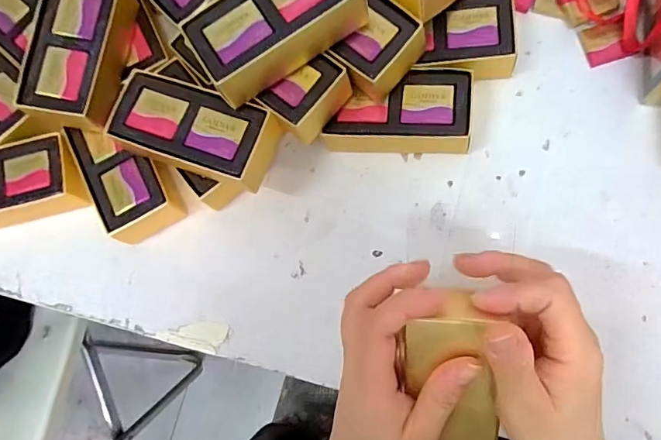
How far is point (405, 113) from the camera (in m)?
0.352
